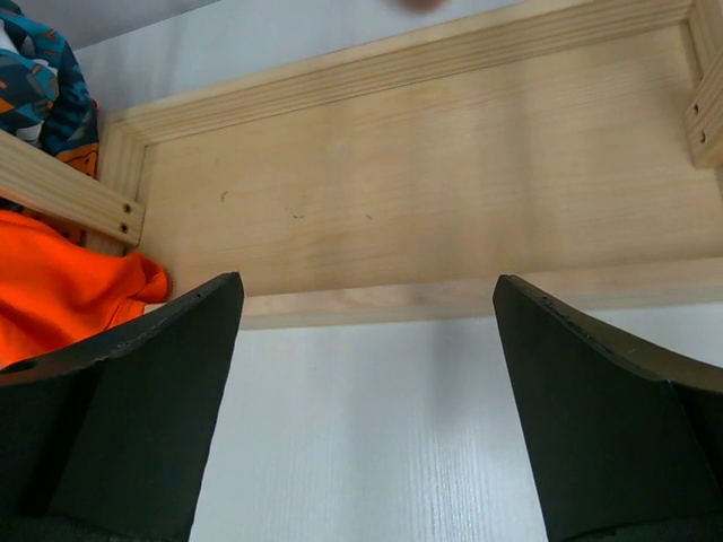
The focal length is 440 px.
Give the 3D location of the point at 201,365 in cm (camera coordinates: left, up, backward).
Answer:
(4.1, -2.3, -10.9)

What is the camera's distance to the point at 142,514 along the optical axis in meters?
0.086

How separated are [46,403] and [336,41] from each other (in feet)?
1.300

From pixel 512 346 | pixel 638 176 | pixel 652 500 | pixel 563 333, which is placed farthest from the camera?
pixel 638 176

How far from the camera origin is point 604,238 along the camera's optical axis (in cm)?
25.2

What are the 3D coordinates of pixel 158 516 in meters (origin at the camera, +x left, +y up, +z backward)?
(0.044, -0.052, -0.092)

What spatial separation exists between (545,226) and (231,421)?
237mm

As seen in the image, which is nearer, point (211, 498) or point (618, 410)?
point (618, 410)

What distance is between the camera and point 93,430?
71 millimetres

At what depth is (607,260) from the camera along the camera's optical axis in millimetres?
247

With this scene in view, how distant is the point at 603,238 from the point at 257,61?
33.9 centimetres

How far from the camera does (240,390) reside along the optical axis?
297 mm

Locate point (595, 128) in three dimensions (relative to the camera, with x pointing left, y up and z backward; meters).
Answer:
(-0.145, 0.091, -0.277)

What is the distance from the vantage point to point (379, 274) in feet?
0.957

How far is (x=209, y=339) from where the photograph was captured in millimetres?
114

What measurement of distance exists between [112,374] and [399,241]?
0.767 ft

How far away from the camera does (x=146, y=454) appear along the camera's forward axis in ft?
0.282

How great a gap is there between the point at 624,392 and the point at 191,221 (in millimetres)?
346

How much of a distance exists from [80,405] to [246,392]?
0.237m

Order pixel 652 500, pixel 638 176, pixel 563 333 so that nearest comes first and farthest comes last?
1. pixel 652 500
2. pixel 563 333
3. pixel 638 176

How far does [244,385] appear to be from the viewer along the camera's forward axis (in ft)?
0.974

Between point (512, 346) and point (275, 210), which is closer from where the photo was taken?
point (512, 346)
